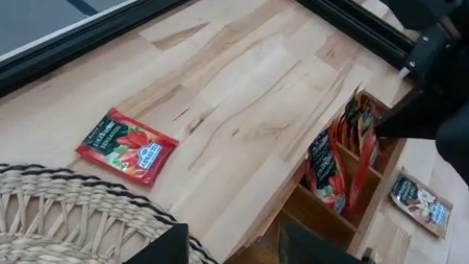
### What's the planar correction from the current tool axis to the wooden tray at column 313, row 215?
It's 8.6 centimeters to the right and 7.7 centimeters down.

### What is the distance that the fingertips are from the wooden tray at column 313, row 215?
Around 21.2 centimeters to the wooden tray at column 313, row 215.

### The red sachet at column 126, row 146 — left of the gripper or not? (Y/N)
Y

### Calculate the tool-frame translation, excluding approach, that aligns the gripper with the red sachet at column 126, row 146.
To line the gripper up with the red sachet at column 126, row 146 in its own frame, it should move 8.4 centimeters to the left and 2.2 centimeters down.

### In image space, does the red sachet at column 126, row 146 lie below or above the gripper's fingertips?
The red sachet at column 126, row 146 appears above the gripper's fingertips in the picture.

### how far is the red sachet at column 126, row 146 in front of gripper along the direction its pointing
Roughly 21.0 centimeters ahead of the tips.

